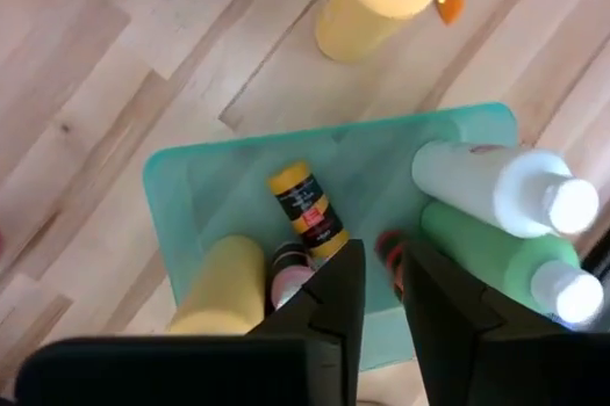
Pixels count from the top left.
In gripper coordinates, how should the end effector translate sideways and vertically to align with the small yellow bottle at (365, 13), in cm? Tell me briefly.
Shift 0.6 centimeters left and 7.4 centimeters up.

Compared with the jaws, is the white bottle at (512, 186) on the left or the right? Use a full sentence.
The lateral correction needed for the white bottle at (512, 186) is to the right.

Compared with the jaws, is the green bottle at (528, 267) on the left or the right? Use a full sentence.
The lateral correction needed for the green bottle at (528, 267) is to the right.

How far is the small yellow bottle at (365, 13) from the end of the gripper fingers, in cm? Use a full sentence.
Measured from the fingertips, the small yellow bottle at (365, 13) is 12.7 centimeters away.

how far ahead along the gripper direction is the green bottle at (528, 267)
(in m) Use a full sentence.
The along-axis distance from the fingertips to the green bottle at (528, 267) works out to 0.085 meters.

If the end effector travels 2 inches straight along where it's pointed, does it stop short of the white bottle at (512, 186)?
yes

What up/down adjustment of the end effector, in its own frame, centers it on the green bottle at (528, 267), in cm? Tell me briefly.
Move 5.5 centimeters down.

